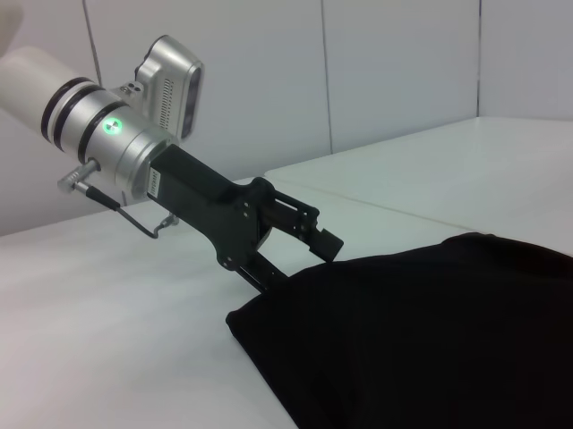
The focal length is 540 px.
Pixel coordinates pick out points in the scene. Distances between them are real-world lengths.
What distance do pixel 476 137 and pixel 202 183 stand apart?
758mm

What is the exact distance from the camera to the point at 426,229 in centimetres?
57.6

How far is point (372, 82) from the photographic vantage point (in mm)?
1040

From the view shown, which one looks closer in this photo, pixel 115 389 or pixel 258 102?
pixel 115 389

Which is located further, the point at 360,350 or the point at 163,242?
the point at 163,242

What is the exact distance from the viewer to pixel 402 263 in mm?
477

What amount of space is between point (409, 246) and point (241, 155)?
471 mm

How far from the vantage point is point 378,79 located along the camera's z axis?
3.427 feet

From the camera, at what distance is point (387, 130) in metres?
1.087

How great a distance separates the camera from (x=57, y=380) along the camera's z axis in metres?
0.368

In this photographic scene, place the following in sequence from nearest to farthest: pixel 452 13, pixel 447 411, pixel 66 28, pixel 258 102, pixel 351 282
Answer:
pixel 447 411 < pixel 351 282 < pixel 66 28 < pixel 258 102 < pixel 452 13

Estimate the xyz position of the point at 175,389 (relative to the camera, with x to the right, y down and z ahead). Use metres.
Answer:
(-0.074, 0.109, 0.344)

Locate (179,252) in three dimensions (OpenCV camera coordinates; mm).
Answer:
(-121, 39, 586)

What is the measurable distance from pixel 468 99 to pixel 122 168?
0.949m

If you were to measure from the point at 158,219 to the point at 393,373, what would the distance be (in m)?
0.460

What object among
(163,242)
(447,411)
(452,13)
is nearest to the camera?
(447,411)

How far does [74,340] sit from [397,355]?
243 millimetres

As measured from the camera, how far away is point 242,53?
0.892m

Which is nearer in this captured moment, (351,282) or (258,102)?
(351,282)

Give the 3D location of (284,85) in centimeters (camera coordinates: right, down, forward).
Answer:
(-1.3, -22.8, 94.5)

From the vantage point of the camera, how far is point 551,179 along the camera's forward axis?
2.321ft

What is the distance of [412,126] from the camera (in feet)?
3.666

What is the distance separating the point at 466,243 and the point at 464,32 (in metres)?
0.761
